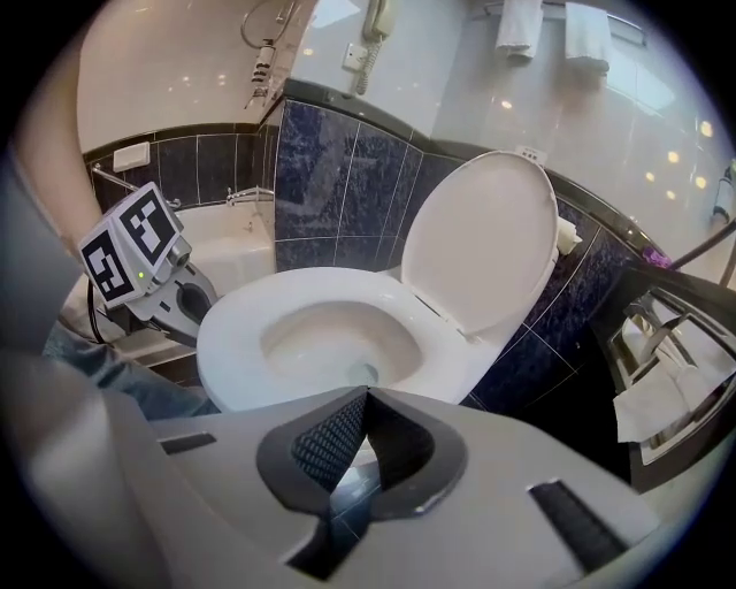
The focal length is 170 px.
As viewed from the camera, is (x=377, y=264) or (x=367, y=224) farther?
(x=377, y=264)

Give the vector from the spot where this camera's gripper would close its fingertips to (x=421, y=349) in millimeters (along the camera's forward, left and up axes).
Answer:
(251, -118, -53)

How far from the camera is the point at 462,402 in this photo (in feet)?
2.124

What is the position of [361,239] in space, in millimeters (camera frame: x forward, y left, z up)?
(718, 33, 255)

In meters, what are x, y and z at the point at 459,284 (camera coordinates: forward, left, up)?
(0.397, -0.220, 0.036)

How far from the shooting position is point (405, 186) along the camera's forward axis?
0.662 m

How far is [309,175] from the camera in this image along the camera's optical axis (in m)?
0.435

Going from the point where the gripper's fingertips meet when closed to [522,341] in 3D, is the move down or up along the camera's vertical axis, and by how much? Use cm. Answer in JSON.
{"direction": "down", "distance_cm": 9.3}

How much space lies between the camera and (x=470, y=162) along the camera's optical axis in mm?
336

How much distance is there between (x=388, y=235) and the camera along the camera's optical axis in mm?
795

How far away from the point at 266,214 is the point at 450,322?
68.9cm

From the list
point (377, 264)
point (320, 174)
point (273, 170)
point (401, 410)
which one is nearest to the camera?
point (401, 410)

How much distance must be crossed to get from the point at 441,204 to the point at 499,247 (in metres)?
0.190

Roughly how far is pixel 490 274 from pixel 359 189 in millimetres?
503

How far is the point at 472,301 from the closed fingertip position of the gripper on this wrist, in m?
0.368

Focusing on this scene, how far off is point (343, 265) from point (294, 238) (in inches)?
9.90

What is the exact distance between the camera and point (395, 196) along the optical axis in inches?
26.21

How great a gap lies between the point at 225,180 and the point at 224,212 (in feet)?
0.961

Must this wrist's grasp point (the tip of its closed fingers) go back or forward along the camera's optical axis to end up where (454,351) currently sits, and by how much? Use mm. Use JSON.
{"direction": "forward", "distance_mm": 233}

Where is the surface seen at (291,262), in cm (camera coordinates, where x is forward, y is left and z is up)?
(58.8, 28.0, 13.2)

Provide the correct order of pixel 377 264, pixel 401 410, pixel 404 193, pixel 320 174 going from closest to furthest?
pixel 401 410, pixel 320 174, pixel 404 193, pixel 377 264

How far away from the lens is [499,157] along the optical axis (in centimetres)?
28.7

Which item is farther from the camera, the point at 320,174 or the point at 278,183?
the point at 320,174

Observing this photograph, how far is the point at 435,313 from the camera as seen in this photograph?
41.4 centimetres

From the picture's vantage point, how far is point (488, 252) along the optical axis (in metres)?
0.346

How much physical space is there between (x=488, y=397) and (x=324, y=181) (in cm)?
104.2

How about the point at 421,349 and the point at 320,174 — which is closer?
the point at 421,349
